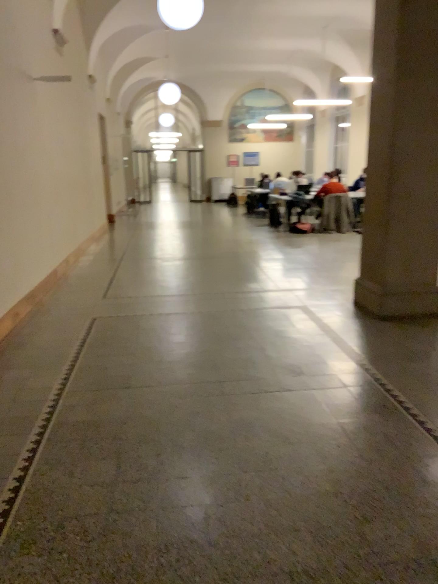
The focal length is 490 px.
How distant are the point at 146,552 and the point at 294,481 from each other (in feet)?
2.43

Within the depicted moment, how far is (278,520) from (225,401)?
1.05m

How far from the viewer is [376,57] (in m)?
4.20

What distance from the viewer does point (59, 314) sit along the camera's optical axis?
474 cm

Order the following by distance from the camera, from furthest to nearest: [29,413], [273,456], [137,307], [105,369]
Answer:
[137,307] > [105,369] > [29,413] > [273,456]

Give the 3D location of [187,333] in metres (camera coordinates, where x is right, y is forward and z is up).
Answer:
(-0.27, 4.20, -0.41)

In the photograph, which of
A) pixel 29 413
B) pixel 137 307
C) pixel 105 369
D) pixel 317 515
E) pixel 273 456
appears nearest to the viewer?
pixel 317 515

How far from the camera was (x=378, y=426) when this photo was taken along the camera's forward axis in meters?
2.67

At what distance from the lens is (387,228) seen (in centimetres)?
440

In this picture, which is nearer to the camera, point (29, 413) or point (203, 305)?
point (29, 413)

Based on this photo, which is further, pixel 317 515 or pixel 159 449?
pixel 159 449

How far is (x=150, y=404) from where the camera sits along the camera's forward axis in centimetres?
296

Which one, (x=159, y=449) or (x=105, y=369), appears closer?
(x=159, y=449)

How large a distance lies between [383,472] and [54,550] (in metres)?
1.46

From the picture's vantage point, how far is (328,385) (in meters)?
3.17

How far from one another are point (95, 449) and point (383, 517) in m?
1.39

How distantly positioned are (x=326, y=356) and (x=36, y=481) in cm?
219

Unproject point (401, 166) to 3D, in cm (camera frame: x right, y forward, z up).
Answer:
(161, 429, 105)

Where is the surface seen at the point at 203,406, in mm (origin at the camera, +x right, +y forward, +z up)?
(-90, 2928, -722)

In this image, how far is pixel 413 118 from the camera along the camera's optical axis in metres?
4.22

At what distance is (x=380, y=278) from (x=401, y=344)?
0.82 meters

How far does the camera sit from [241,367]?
11.4 feet

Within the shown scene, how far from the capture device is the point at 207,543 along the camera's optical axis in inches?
73.3
